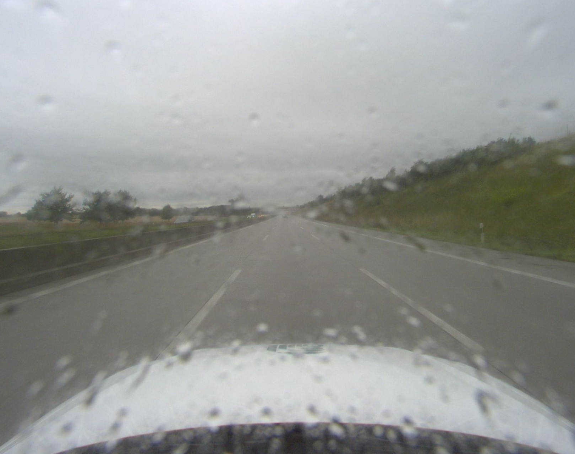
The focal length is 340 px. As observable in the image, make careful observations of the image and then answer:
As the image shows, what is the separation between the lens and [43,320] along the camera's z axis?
5245 millimetres

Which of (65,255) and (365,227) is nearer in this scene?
(65,255)

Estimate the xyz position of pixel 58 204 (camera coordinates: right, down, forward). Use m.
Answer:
(-37.48, -3.63, 56.65)

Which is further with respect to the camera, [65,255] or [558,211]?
[558,211]

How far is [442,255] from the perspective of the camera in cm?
1241

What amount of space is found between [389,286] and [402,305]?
141 cm

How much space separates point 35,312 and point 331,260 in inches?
320

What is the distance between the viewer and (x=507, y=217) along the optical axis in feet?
71.9

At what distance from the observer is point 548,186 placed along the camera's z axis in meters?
23.7

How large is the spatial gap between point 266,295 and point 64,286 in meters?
4.76

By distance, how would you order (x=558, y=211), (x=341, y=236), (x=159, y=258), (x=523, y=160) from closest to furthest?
(x=159, y=258) < (x=558, y=211) < (x=341, y=236) < (x=523, y=160)

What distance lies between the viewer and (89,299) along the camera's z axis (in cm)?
653

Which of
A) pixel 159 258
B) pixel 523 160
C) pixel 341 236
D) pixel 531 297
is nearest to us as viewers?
pixel 531 297

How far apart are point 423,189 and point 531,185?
29345mm

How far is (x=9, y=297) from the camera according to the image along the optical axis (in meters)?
6.97

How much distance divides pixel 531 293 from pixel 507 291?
0.38 meters

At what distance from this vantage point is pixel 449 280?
797cm

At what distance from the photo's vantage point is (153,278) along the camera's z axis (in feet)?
28.7

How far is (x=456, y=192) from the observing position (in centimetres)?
3774

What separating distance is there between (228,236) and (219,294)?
760 inches

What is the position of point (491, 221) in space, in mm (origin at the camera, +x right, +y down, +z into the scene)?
(13462, -386, 22535)

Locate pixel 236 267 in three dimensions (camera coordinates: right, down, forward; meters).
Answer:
(-1.51, 1.19, 10.29)

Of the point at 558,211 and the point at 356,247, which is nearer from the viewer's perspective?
the point at 356,247
